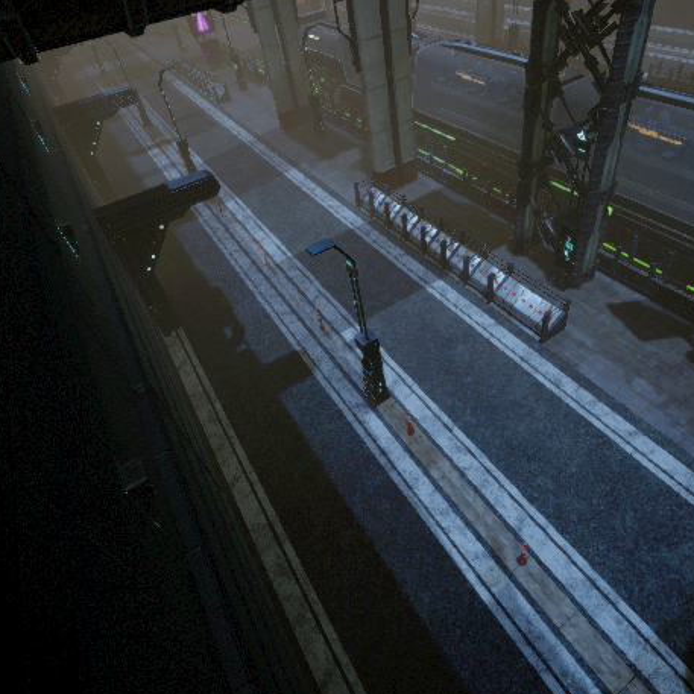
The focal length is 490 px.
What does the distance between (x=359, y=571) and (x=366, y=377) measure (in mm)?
4741

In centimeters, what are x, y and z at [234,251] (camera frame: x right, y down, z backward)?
(-473, -413, -2054)

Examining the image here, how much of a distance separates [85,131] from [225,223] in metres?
8.15

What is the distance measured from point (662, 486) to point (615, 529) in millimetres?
1633

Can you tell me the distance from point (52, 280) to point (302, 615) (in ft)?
29.0

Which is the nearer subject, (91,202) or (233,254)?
(91,202)

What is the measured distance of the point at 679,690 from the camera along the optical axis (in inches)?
350

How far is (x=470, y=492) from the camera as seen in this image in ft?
38.9

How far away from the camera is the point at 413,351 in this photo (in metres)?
15.2

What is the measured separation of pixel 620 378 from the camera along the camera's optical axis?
43.5ft

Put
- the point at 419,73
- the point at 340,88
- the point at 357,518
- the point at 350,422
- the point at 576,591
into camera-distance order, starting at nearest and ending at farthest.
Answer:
1. the point at 576,591
2. the point at 357,518
3. the point at 350,422
4. the point at 419,73
5. the point at 340,88

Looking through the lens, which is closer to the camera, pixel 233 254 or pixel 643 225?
pixel 643 225

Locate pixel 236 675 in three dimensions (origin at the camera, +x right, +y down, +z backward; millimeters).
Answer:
(-1023, 3038, -4926)

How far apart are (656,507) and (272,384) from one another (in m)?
10.4

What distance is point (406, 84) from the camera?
19.0 m

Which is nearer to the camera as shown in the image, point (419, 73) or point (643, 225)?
point (643, 225)

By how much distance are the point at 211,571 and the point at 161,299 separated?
1272cm

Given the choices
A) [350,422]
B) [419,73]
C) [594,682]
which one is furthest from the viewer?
[419,73]

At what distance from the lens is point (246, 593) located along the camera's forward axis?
22.1 feet

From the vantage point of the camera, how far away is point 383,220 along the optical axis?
20.1 m

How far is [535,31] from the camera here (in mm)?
12081

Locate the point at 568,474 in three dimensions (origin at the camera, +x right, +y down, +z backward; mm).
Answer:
(5337, 3007, -11749)

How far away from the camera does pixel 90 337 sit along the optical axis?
635cm
